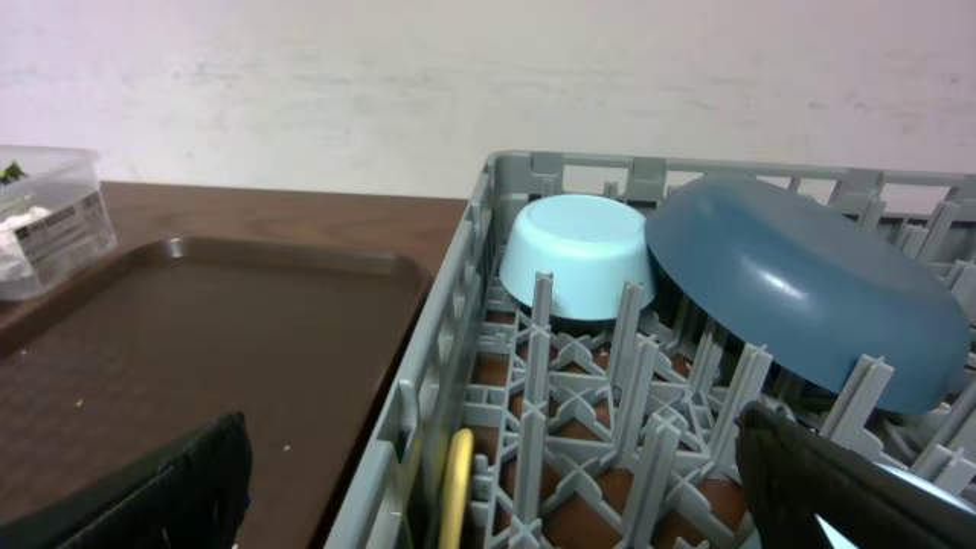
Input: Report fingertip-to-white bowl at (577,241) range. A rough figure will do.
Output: 247 mm
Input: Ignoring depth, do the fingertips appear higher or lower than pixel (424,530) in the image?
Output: higher
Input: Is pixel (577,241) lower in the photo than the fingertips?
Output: no
